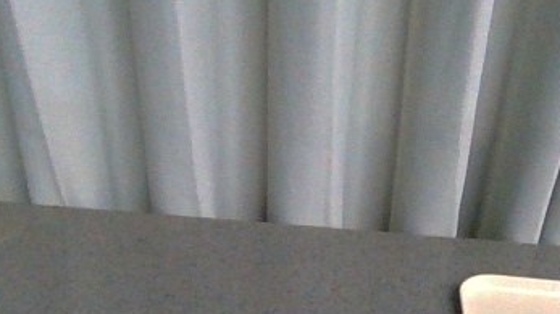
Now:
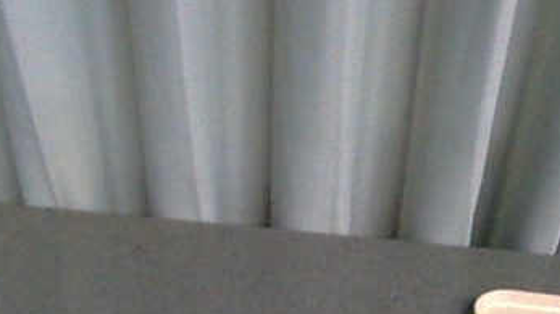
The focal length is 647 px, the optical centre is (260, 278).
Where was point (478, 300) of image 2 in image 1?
[464, 284]
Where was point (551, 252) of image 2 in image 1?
[533, 241]
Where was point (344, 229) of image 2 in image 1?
[337, 223]
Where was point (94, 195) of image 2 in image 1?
[98, 194]
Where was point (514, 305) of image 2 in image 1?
[497, 288]
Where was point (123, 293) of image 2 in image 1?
[127, 282]
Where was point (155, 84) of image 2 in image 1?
[156, 85]
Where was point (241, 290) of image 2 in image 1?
[239, 279]
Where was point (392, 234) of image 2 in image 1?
[383, 228]
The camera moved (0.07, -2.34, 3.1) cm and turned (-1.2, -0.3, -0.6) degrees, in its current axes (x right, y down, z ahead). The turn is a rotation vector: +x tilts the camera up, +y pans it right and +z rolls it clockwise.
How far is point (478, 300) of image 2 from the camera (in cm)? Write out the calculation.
In image 1: (464, 284)
Lens distortion: small
Corrected for the turn = (464, 284) rotated by (1.2, 0.3, 0.6) degrees = (468, 273)
Disparity in y = 273 − 300 = -27 px
Pixels from centre = 273 − 278 = -5 px
Depth = (focal length × move down − pixels from centre × move ahead) ÷ disparity = (647 × (-2.34) − (-5) × 3.1) ÷ (-27) = (-1513.98 − (-15.5)) ÷ (-27) = -1498.48 ÷ (-27) = 55.5 cm
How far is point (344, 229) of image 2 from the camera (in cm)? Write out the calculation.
In image 1: (337, 223)
Lens distortion: small
Corrected for the turn = (337, 223) rotated by (1.2, 0.3, 0.6) degrees = (341, 210)
Disparity in y = 210 − 229 = -19 px
Pixels from centre = 210 − 278 = -68 px
Depth = (focal length × move down − pixels from centre × move ahead) ÷ disparity = (647 × (-2.34) − (-68) × 3.1) ÷ (-19) = (-1513.98 − (-210.8)) ÷ (-19) = -1303.18 ÷ (-19) = 68.6 cm
